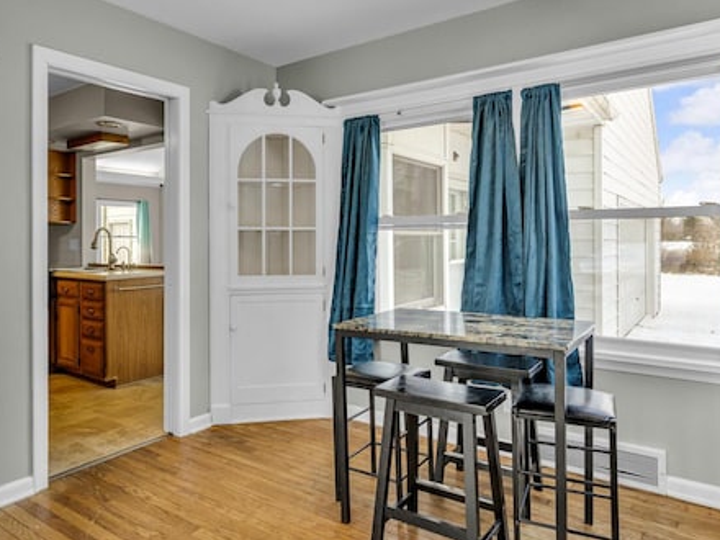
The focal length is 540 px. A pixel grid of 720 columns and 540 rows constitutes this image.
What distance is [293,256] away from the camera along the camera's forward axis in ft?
12.9

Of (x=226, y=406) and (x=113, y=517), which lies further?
(x=226, y=406)

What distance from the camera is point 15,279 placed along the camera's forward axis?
106 inches

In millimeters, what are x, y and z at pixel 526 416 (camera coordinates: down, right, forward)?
(564, 642, 2156)

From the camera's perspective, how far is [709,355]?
107 inches

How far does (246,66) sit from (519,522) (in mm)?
3431

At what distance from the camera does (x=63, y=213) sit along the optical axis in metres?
6.05

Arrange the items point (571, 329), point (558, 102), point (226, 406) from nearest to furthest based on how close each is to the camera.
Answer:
point (571, 329), point (558, 102), point (226, 406)

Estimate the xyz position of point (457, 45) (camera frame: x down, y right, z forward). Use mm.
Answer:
(-1412, 608, 3342)

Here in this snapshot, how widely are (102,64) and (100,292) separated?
2314mm

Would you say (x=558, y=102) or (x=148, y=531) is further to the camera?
(x=558, y=102)

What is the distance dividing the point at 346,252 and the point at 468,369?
1.44m

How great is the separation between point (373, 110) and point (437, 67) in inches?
20.9

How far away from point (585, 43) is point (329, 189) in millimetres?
1860

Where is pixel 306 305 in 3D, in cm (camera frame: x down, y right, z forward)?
(25, -39, 392)

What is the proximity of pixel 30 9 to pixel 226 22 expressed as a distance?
3.70 ft

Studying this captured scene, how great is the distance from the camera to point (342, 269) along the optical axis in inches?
150

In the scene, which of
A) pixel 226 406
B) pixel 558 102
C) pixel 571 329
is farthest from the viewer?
pixel 226 406

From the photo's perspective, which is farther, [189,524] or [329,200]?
[329,200]

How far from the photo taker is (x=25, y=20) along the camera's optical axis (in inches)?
105

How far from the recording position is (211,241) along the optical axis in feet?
12.2

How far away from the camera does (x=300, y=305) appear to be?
3.91m

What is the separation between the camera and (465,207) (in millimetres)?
3586
